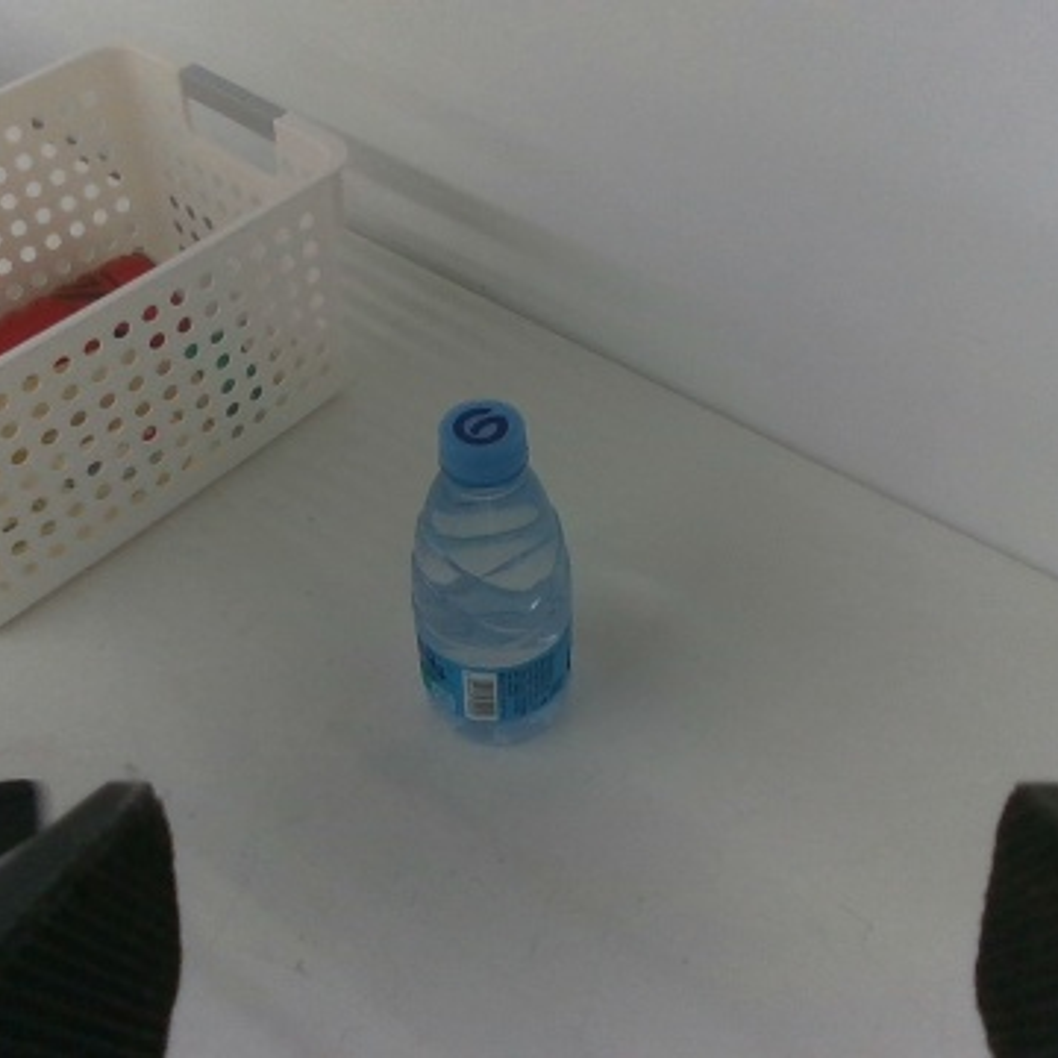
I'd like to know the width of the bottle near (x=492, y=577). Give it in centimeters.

Approximately 6.0 cm

